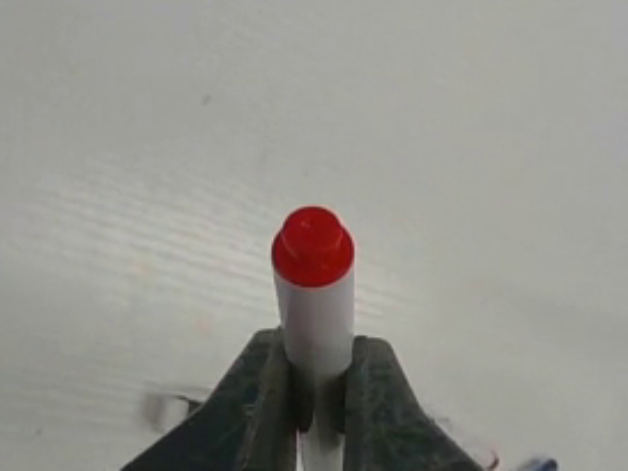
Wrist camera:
**Question:** Estimate the camera's range to the surface at (599, 364).
**Answer:** The distance from the camera to the surface at (599, 364) comes out to 16.0 in.

**Question:** Estimate the camera's range to the surface at (24, 70).
**Answer:** The distance from the camera to the surface at (24, 70) comes out to 10.7 in.

**Question:** Estimate the camera's range to the surface at (123, 256).
**Answer:** The distance from the camera to the surface at (123, 256) comes out to 11.4 in.

**Question:** Estimate the camera's range to the surface at (415, 109).
**Answer:** The distance from the camera to the surface at (415, 109) comes out to 13.7 in.

**Question:** Estimate the camera's range to the surface at (550, 150).
**Answer:** The distance from the camera to the surface at (550, 150) comes out to 15.3 in.

**Question:** Estimate the camera's range to the surface at (348, 377).
**Answer:** The distance from the camera to the surface at (348, 377) comes out to 4.9 in.

**Question:** Let me know the depth of the surface at (240, 74).
**Answer:** The distance from the camera to the surface at (240, 74) is 12.2 in.

**Question:** If I drew a straight line from the surface at (348, 377) to the surface at (550, 150), how long would it be?
**Answer:** The distance of the surface at (348, 377) from the surface at (550, 150) is about 11.3 in.

